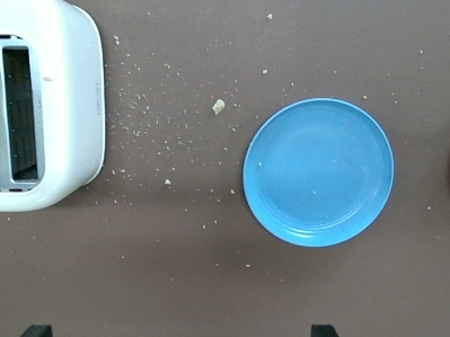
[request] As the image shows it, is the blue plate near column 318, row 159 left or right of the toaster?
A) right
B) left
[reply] A
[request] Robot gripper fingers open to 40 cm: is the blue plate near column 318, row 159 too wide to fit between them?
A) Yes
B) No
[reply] B
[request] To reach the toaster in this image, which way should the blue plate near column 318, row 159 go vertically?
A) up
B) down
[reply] A
